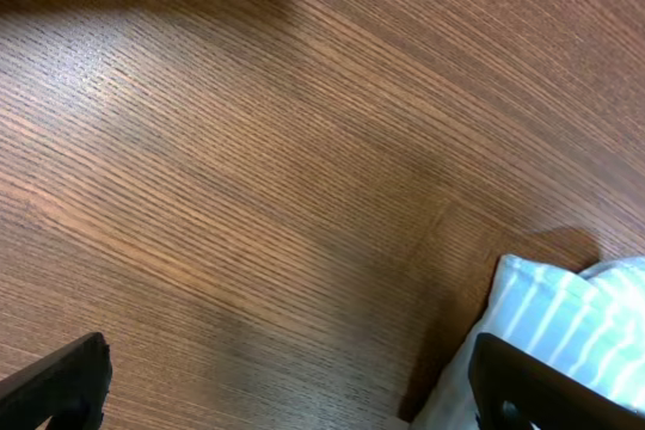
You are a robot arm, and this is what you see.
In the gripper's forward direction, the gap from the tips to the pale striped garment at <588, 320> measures 9.4 cm.
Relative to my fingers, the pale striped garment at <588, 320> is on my right.
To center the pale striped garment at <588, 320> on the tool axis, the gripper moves 16.3 cm to the right and 7.3 cm down.
